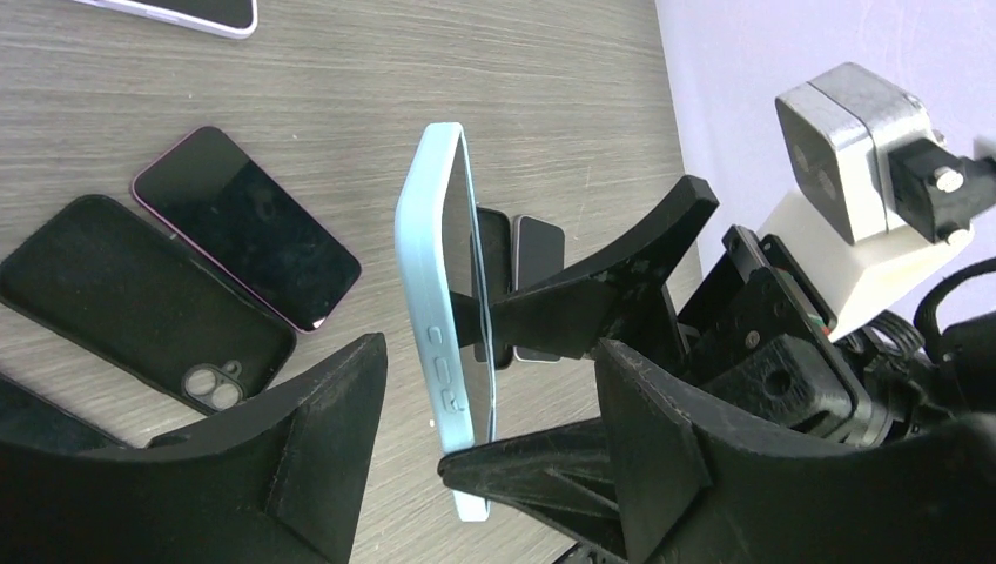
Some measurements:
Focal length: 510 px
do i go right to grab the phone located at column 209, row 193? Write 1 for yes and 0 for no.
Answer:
0
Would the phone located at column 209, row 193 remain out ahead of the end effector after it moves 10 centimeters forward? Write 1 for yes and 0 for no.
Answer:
1
